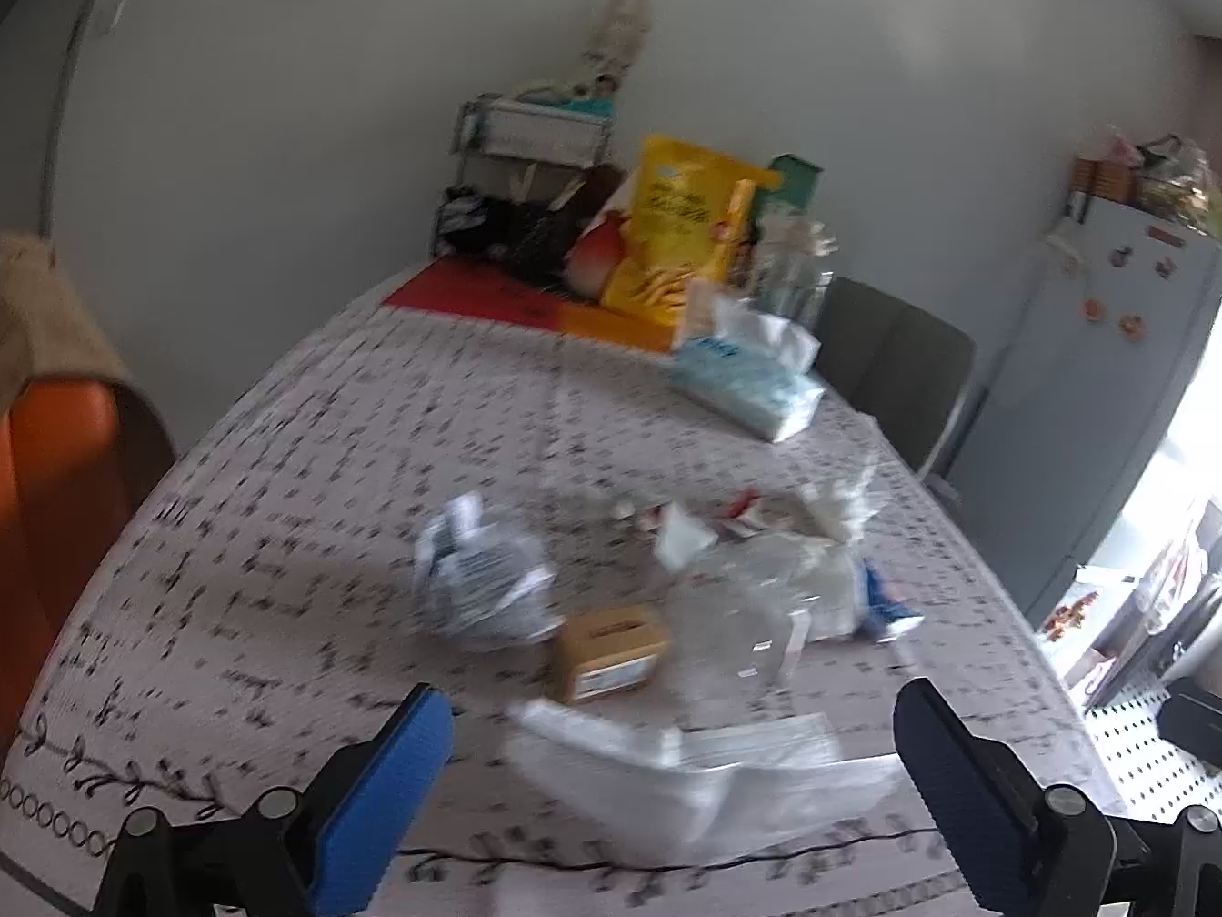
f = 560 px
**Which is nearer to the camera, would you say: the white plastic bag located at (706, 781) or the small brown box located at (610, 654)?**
Of the white plastic bag located at (706, 781) and the small brown box located at (610, 654), the one in front from the camera's view is the white plastic bag.

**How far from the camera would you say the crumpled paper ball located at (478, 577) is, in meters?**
The z-distance from the camera to the crumpled paper ball located at (478, 577) is 0.219 m.

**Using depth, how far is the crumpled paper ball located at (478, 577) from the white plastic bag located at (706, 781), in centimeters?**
A straight line from the crumpled paper ball located at (478, 577) to the white plastic bag located at (706, 781) would be 12.1 cm long.

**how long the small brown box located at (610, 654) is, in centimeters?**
The length of the small brown box located at (610, 654) is about 5.3 cm.

